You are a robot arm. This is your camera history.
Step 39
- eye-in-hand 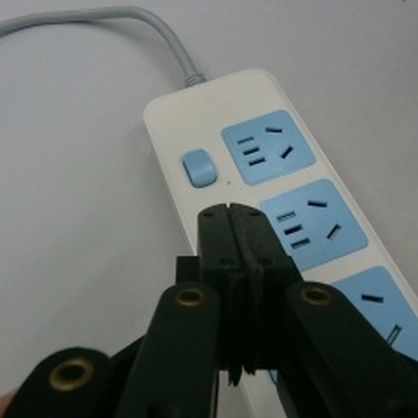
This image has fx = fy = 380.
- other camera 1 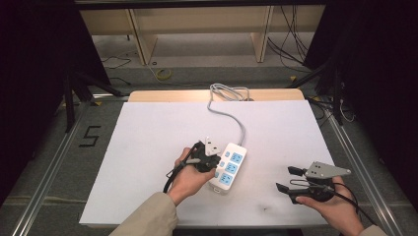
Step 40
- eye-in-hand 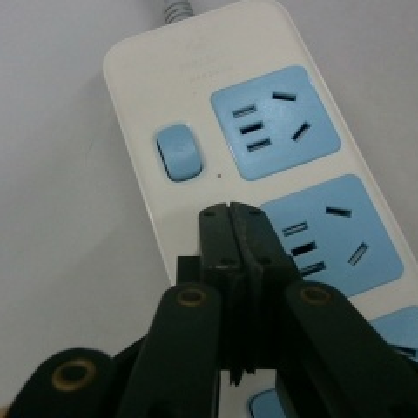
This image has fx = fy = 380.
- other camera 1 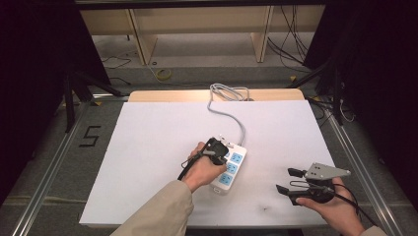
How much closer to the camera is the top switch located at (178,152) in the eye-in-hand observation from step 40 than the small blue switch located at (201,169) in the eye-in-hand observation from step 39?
0.046 metres

